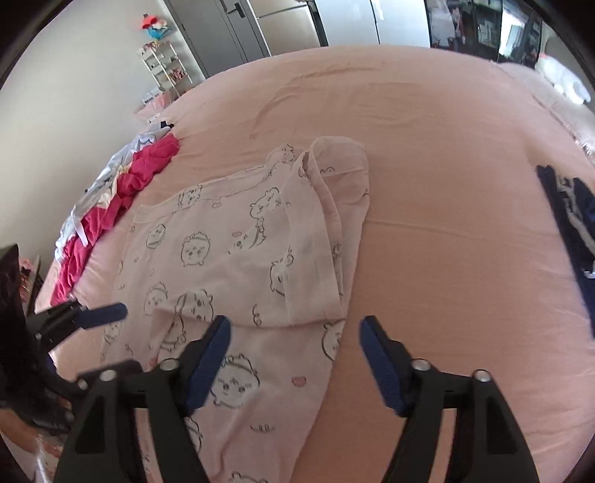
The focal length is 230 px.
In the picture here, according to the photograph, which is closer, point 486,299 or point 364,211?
point 486,299

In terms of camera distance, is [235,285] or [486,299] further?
[235,285]

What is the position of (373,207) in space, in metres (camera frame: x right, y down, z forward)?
(0.068, -0.046, 0.196)

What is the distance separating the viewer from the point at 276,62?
0.639m

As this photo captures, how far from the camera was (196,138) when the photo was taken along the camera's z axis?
0.406 meters

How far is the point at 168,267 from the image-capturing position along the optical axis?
22.5 cm

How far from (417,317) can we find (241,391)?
135 millimetres

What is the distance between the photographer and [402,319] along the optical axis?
0.467 ft

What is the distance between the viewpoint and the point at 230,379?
0.150 m

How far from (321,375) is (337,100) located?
1.335 ft

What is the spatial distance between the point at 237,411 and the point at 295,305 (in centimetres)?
9.2

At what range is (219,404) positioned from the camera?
141mm

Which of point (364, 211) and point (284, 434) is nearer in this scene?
point (284, 434)

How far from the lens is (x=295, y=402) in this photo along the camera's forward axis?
13.2cm

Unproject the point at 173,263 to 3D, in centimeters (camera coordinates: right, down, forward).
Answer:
(-13.6, 0.6, 22.6)

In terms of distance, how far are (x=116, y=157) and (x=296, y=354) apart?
70.8 cm

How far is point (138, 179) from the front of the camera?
0.354m
